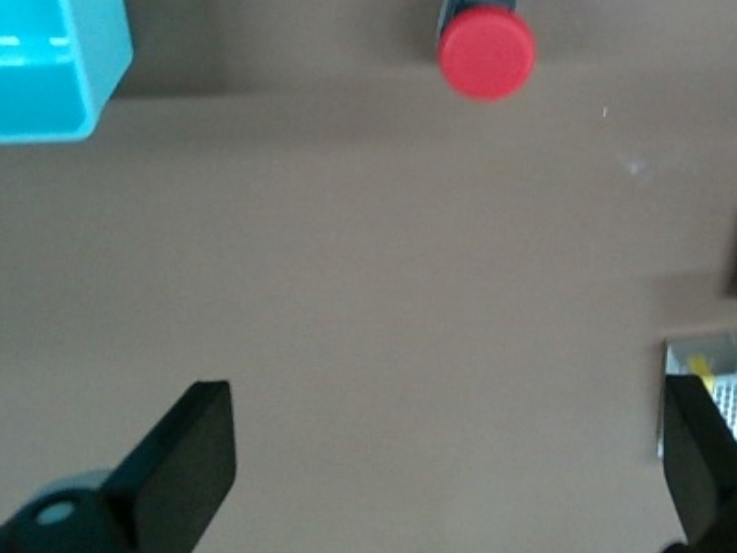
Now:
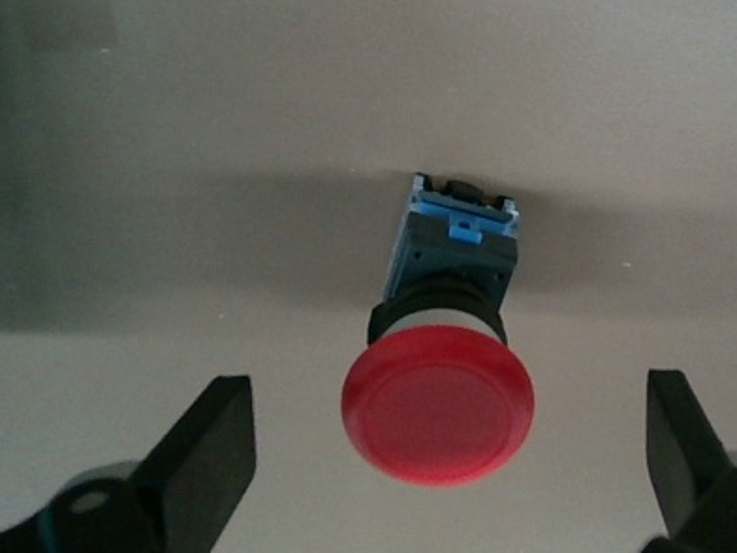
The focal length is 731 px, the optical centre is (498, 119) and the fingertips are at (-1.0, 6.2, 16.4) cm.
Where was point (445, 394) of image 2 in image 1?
[491, 37]
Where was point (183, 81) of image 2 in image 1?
out of view
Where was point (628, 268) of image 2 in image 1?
[581, 26]
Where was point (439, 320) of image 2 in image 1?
[482, 12]
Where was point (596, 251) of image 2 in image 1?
[562, 16]
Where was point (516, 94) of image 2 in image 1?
out of view
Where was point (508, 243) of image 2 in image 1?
out of view
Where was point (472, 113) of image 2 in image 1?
out of view
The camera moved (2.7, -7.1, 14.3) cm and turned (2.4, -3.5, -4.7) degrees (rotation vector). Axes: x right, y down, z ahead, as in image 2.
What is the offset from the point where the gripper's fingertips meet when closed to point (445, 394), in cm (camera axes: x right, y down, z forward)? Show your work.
In image 1: (491, 37)
Lens distortion: small
With the camera's turn undone = (491, 37) rotated by (-2.4, 3.5, 4.7) degrees = (541, 69)
Disparity in y = 69 - 394 = -325 px
Pixels from centre = 69 - 119 = -50 px
Depth = (focal length · move down - pixels from centre · move ahead) / disparity = (731 · (-7.1) - (-50) · 14.3) / (-325) = (-5190.1 - (-715)) / (-325) = -4475.1 / (-325) = 13.8 cm
Right of the camera = (x - centre x) · depth / focal length = (445 - 498) · 13.8 / 731 = -1.0 cm
Down from the camera = (y - centre y) · depth / focal length = (394 - 119) · 13.8 / 731 = 5.2 cm
Offset = (right, down, depth) - fingertips = (-1.0, 5.2, 13.8) - (-1.0, 6.2, 16.4) = (0.0, -1.0, -2.6) cm
If I closed now, would that point be between the fingertips? maybe
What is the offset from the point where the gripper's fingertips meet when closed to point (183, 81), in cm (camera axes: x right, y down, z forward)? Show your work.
In image 1: out of view, so can't triangulate
Depth by eye ≈ 19.5 cm
Right of the camera = (x - centre x) · depth / focal length = (183 - 498) · 19.5 / 731 = -8.4 cm
Down from the camera = (y - centre y) · depth / focal length = (81 - 119) · 19.5 / 731 = -1.0 cm
Offset = (right, down, depth) - fingertips = (-8.4, -1.0, 19.5) - (-1.0, 6.2, 16.4) = (-7.4, -7.2, 3.1) cm
If I closed now, would that point be between the fingertips? no
